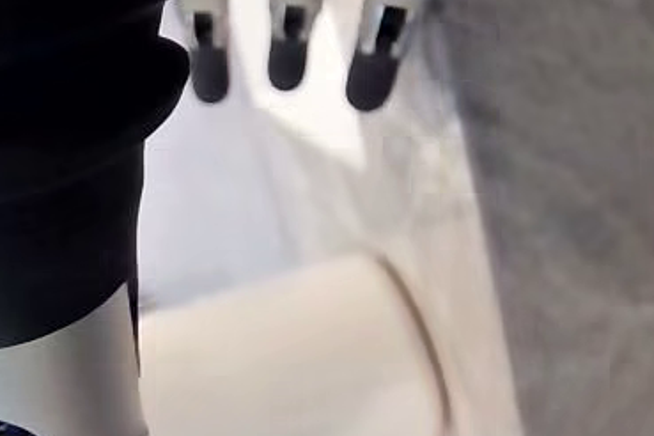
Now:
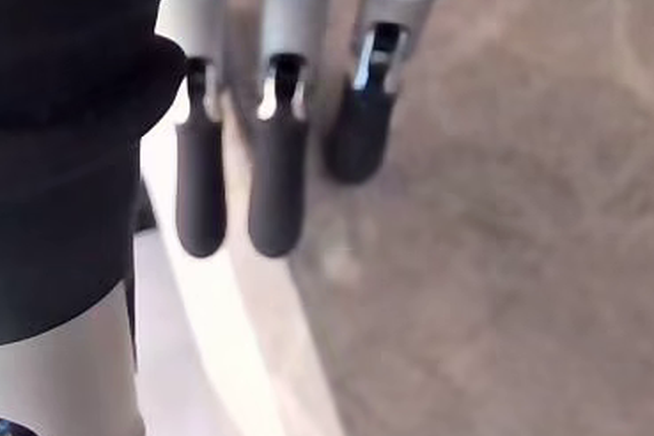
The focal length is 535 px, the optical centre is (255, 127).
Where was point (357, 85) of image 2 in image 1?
moved
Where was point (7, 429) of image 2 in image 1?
on the gripper
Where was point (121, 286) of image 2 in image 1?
on the gripper
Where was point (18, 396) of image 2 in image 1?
on the gripper
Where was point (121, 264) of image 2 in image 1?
on the gripper
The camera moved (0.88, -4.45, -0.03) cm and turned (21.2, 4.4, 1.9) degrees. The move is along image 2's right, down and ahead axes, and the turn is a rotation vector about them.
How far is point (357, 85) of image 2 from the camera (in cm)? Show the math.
Match in image 1: it moved, so can't triangulate
Estimated depth: about 14.4 cm
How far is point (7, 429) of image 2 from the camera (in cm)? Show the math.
Match in image 1: it moves with the camera, so can't triangulate
Estimated depth: about 7.2 cm
